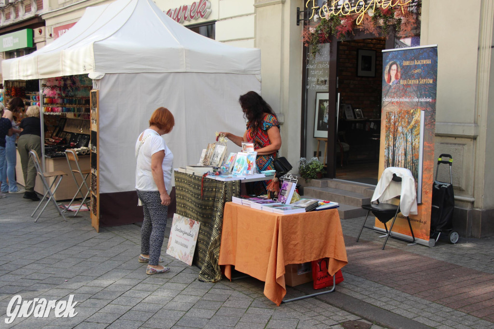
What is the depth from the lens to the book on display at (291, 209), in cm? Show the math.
Opposite edges: (272, 211), (304, 208)
Physical size across the view ~ 28.0 cm
Size in the image = sqrt((304 - 272)**2 + (211 - 208)**2) = 32 px
Focal length ~ 480 px
Distance from the camera = focal length * physical size / size in the image = 480 * 28.0 / 32 = 420.0 cm
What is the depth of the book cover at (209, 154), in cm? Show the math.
Opposite edges: (211, 143), (205, 165)
Physical size across the view ~ 25.5 cm
Size in the image = sqrt((211 - 205)**2 + (165 - 143)**2) = 23 px
Distance from the camera = focal length * physical size / size in the image = 480 * 25.5 / 23 = 532.2 cm
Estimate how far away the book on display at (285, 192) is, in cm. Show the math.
Opposite edges: (290, 180), (282, 203)
Physical size across the view ~ 21.6 cm
Size in the image = sqrt((290 - 282)**2 + (203 - 180)**2) = 24 px
Distance from the camera = focal length * physical size / size in the image = 480 * 21.6 / 24 = 432.0 cm
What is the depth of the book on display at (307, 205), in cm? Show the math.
Opposite edges: (291, 203), (318, 206)
Physical size across the view ~ 23.9 cm
Size in the image = sqrt((318 - 291)**2 + (206 - 203)**2) = 27 px
Distance from the camera = focal length * physical size / size in the image = 480 * 23.9 / 27 = 424.9 cm
